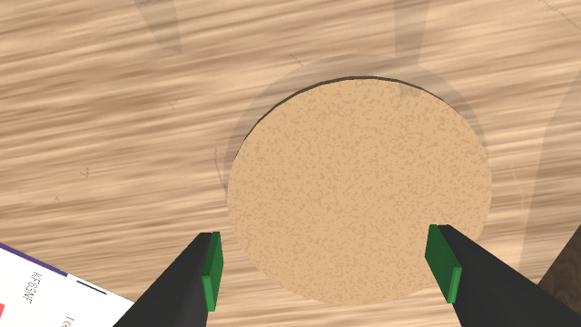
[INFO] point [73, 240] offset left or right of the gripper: 9 cm left.
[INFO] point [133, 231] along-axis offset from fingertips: 3 cm.
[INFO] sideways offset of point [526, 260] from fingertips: 8 cm right.
